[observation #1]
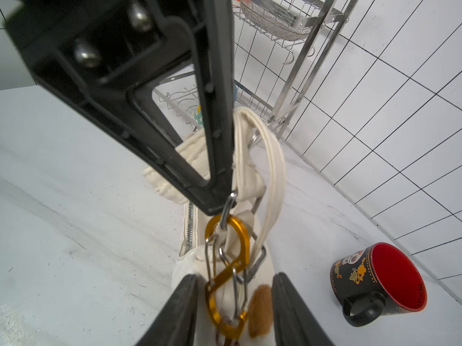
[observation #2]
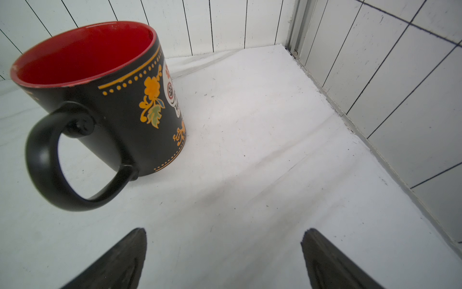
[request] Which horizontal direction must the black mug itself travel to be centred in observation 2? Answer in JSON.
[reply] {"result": "right"}
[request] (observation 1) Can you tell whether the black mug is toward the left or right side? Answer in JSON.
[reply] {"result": "right"}
